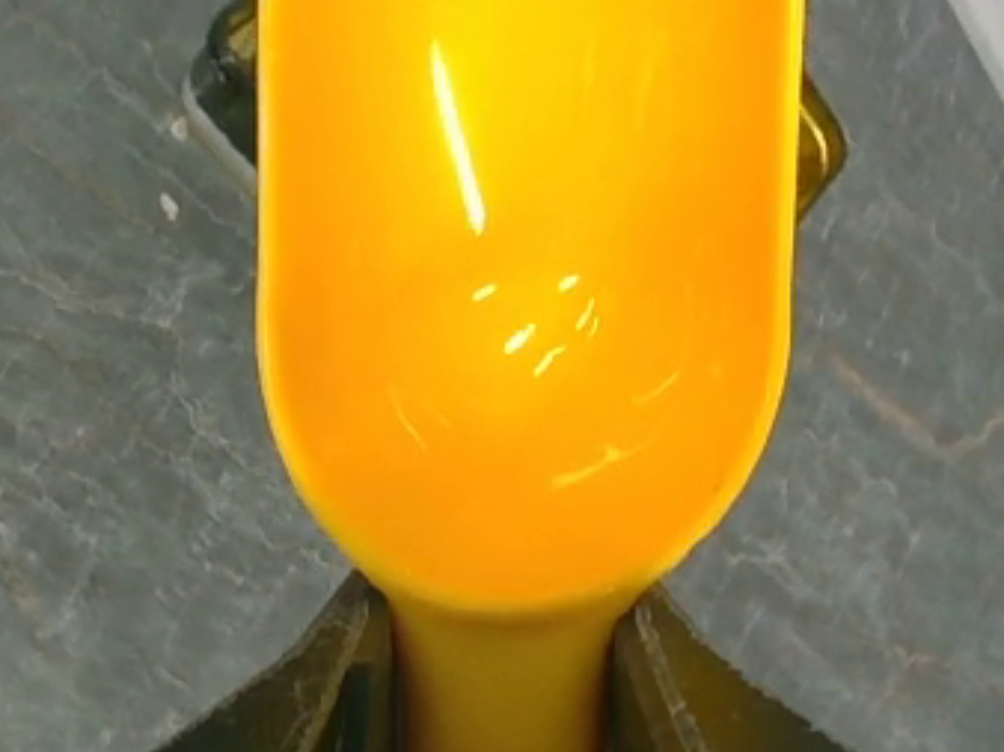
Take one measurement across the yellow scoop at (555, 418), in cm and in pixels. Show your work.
Physical size ≈ 5.4 cm
Edges: (269, 415), (774, 421)
Size in pixels = sqrt((774 - 269)^2 + (421 - 415)^2) = 505 px
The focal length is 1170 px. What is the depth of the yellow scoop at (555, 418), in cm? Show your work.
Depth = focal length * physical size / size in pixels = 1170 * 5.4 / 505 = 12.5 cm
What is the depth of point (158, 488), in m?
0.357
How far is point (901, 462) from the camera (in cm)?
50.5
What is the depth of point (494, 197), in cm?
12.2
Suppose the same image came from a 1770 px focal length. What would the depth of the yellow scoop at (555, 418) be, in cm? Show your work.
Depth = focal length * physical size / size in pixels = 1770 * 5.4 / 505 = 18.9 cm
